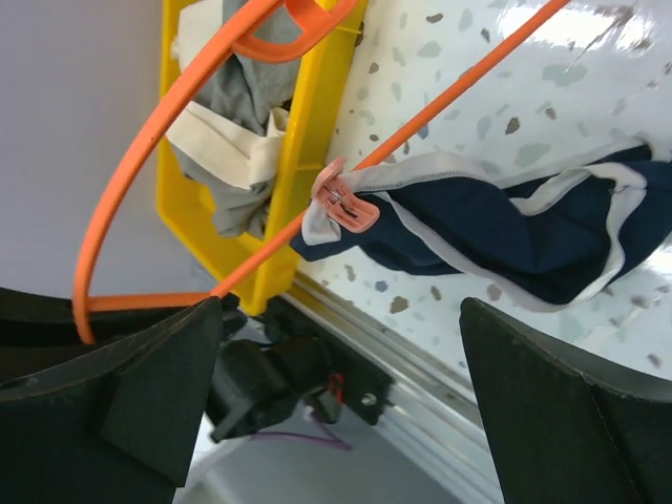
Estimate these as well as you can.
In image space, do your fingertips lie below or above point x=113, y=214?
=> below
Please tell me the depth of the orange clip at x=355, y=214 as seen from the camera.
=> about 7.8 in
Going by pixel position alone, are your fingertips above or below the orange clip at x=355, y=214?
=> below
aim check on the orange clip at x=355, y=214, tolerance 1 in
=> yes
